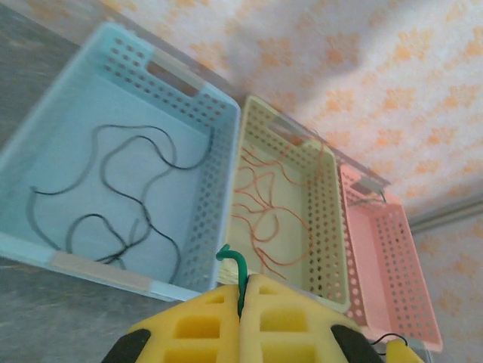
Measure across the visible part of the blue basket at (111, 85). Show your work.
Real size ≈ 21.6 cm
Opposite edges: (18, 130), (231, 186)
Size in the image = √((231 − 18)² + (186 − 130)²) = 220 px
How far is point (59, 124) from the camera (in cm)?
34.9
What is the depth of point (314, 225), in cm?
51.2
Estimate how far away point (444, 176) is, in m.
0.646
